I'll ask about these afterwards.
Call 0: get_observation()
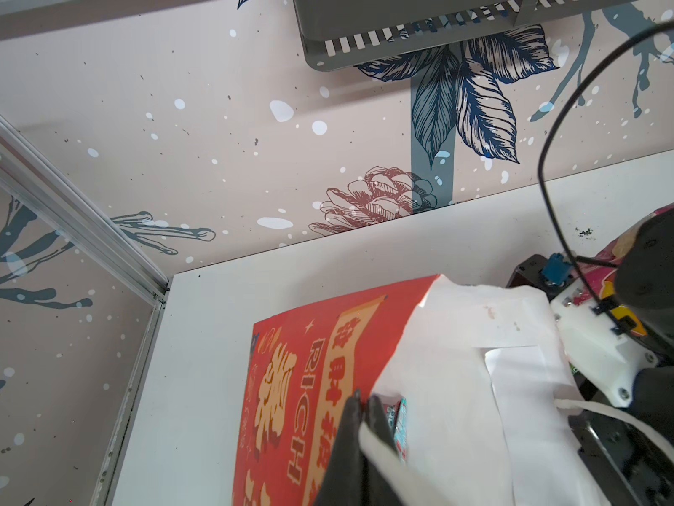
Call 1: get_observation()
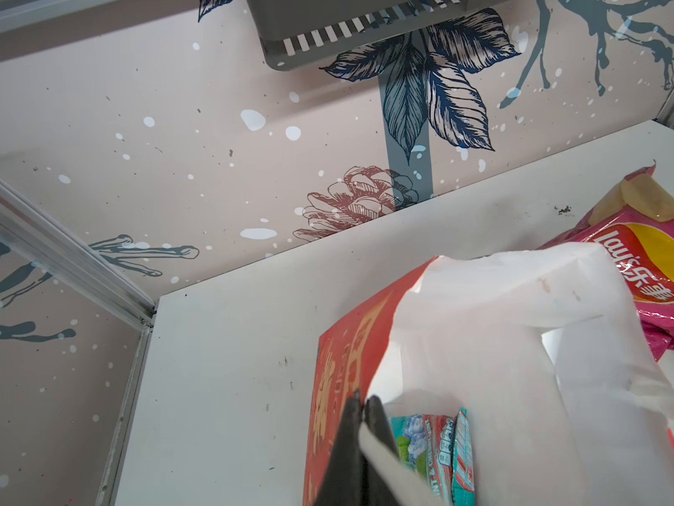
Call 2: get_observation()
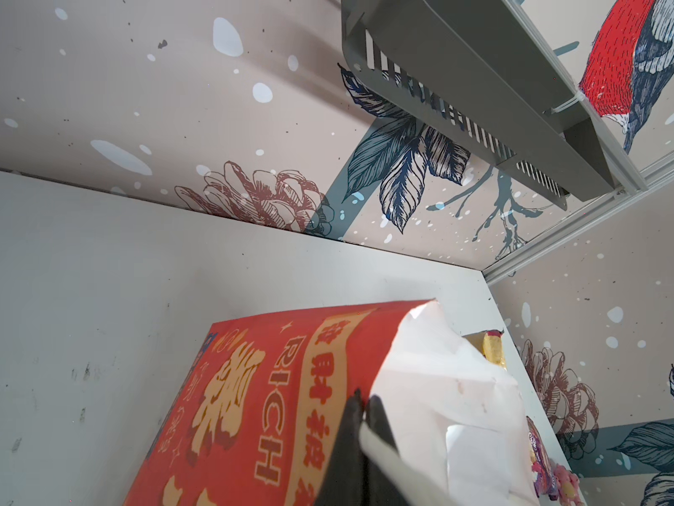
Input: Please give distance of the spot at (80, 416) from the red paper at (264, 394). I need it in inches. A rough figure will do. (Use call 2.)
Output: Roughly 11 inches in a straight line.
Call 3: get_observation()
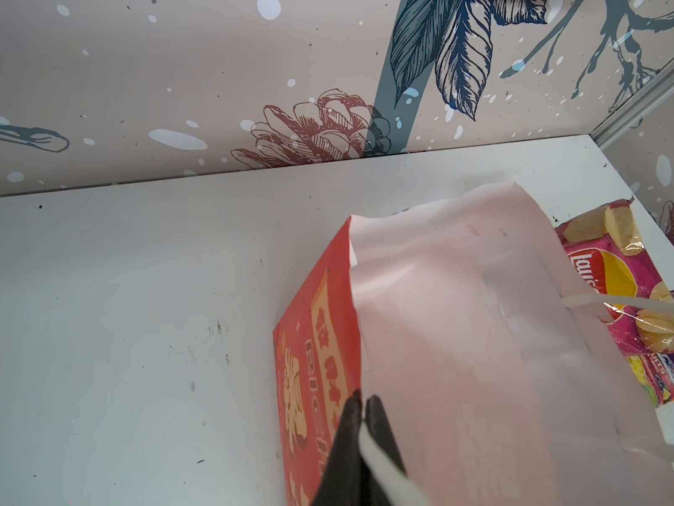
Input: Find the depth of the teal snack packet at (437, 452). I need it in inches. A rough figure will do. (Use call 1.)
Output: Roughly 10 inches from the viewpoint.
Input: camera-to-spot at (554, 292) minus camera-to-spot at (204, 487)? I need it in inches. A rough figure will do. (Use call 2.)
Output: The gap is 23 inches.
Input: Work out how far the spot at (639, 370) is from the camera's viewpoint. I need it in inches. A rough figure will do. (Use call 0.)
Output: Estimated at 6 inches.
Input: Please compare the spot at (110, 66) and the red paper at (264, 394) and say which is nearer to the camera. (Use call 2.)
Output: The red paper at (264, 394) is in front.
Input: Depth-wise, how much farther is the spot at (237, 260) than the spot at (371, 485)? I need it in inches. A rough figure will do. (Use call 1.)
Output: 21 inches, approximately.
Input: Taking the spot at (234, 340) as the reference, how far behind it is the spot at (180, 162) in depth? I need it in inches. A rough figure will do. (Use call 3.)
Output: Roughly 3 inches.
